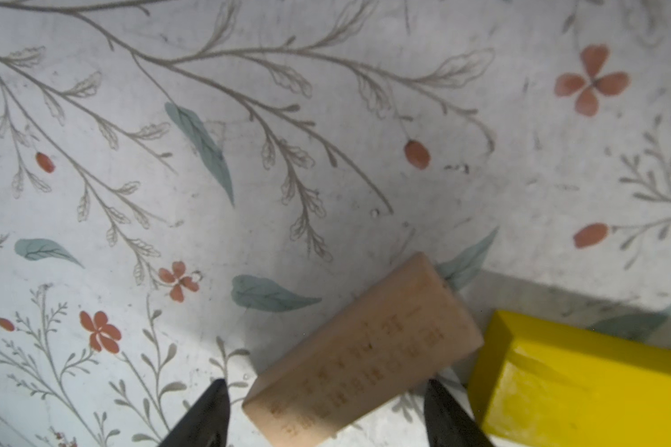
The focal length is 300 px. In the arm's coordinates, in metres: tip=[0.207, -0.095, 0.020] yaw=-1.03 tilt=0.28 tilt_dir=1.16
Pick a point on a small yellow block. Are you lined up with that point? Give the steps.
Small yellow block: at (648, 412)
Going straight down, the gripper lands at: (324, 394)
Gap right in the image ~ 0.082 m
Gap up in the image ~ 0.012 m, after correcting for the viewing angle (in raw pixels, the point is below the landing spot)
Image right, in the arm's axes = (cos(yaw), sin(yaw)) = (cos(-1.03), sin(-1.03)) = (0.515, -0.857)
Image up, in the arm's axes = (-sin(yaw), cos(yaw)) = (0.857, 0.515)
Move = gap right * image right + gap up * image up = 0.082 * (0.515, -0.857) + 0.012 * (0.857, 0.515) = (0.053, -0.064) m
Target = tip + move = (0.207, -0.095) + (0.053, -0.064) = (0.260, -0.159) m
Distance to move = sqrt(0.053**2 + (-0.064)**2) = 0.083 m
Lined up (within 0.02 m)? 0.083 >= 0.02, so no
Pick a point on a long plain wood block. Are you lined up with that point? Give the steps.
Long plain wood block: at (407, 329)
Going straight down, the gripper lands at: (324, 394)
Gap right in the image ~ 0.024 m
Gap up in the image ~ 0.026 m
Image right, in the arm's axes = (cos(yaw), sin(yaw)) = (cos(-1.03), sin(-1.03)) = (0.515, -0.857)
Image up, in the arm's axes = (-sin(yaw), cos(yaw)) = (0.857, 0.515)
Move = gap right * image right + gap up * image up = 0.024 * (0.515, -0.857) + 0.026 * (0.857, 0.515) = (0.035, -0.007) m
Target = tip + move = (0.207, -0.095) + (0.035, -0.007) = (0.242, -0.102) m
Distance to move = sqrt(0.035**2 + (-0.007)**2) = 0.036 m
Lined up (within 0.02 m)? 0.036 >= 0.02, so no
